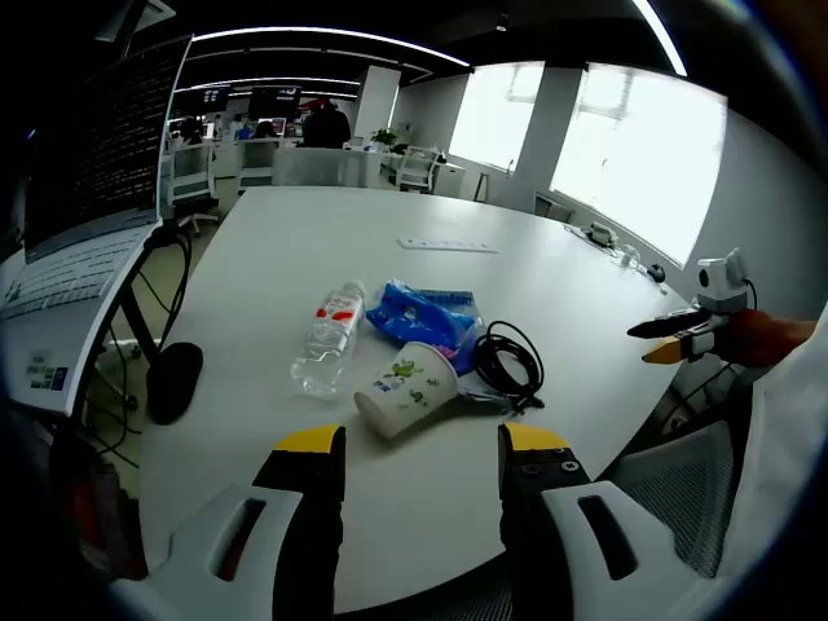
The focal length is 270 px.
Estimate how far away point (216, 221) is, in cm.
215.5
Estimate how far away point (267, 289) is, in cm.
37.4
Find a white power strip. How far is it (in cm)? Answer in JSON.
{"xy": [412, 245], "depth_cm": 62.2}
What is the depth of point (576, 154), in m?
2.298
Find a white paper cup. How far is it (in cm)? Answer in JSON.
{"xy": [418, 381], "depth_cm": 23.4}
